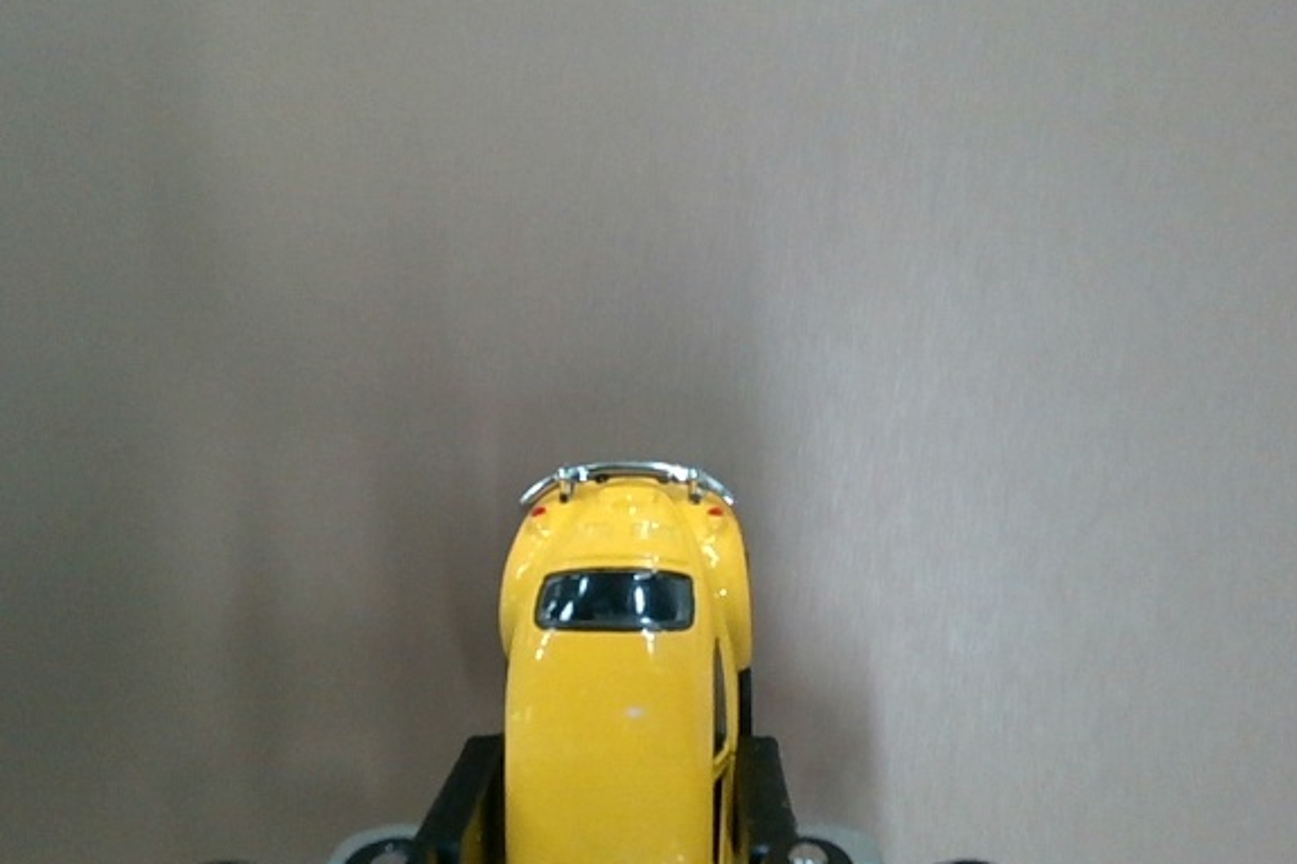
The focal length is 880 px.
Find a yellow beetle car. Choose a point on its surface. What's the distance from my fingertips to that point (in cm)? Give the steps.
Where the fingertips would meet: pixel (619, 784), depth ~ 16.4 cm
Yellow beetle car: pixel (625, 580), depth ~ 13.9 cm
Ahead = object depth - fingertip depth = 13.9 - 16.4 = -2.5 cm
Right of the fingertips ~ 0.3 cm
Down from the fingertips ~ -4.2 cm
Total distance = sqrt(ahead**2 + right**2 + down**2) = sqrt((-2.5)**2 + 0.3**2 + (-4.2)**2) = 4.9 cm
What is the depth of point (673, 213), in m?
0.174
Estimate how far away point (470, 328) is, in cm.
17.5
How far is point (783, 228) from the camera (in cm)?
17.3
